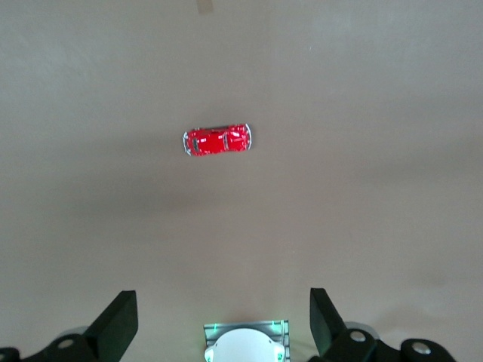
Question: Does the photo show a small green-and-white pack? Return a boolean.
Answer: False

